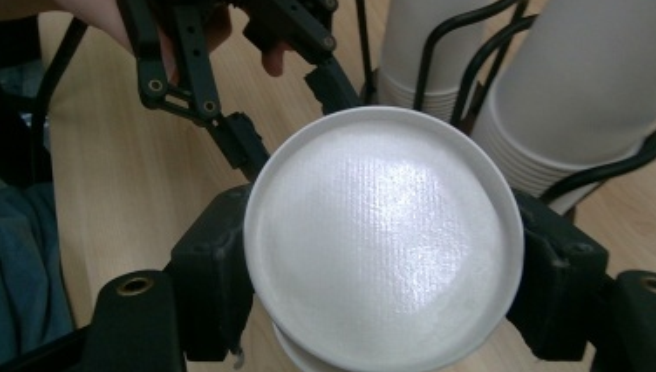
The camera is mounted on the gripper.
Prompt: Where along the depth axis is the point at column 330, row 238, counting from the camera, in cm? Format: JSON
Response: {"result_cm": 7.9}

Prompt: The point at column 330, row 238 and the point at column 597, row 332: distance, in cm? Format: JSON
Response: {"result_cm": 5.3}

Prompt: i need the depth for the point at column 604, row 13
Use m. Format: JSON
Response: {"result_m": 0.129}

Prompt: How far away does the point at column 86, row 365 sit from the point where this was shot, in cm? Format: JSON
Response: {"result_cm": 5.2}

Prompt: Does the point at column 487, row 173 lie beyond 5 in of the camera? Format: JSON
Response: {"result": false}

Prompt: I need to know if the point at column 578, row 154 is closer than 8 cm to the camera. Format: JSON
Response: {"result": false}

